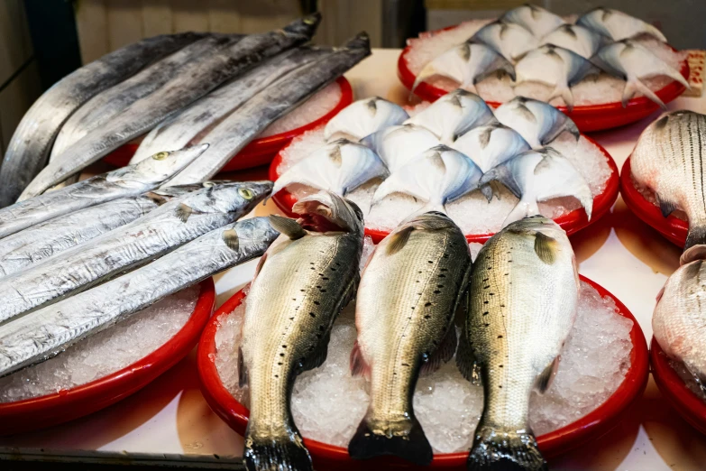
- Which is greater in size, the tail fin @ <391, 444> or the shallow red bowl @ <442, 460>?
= shallow red bowl
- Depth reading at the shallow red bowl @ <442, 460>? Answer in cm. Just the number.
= 96.9
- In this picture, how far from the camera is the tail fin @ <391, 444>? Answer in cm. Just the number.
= 92.7
